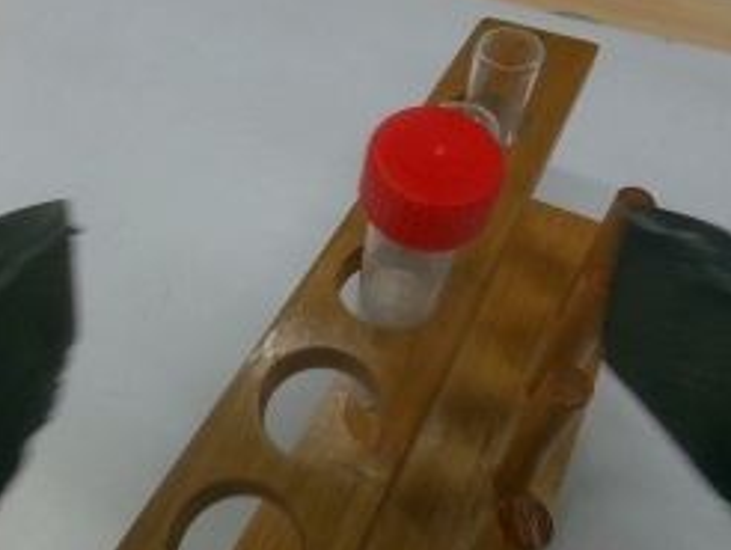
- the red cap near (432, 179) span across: 19mm.
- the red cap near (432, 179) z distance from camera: 93mm.
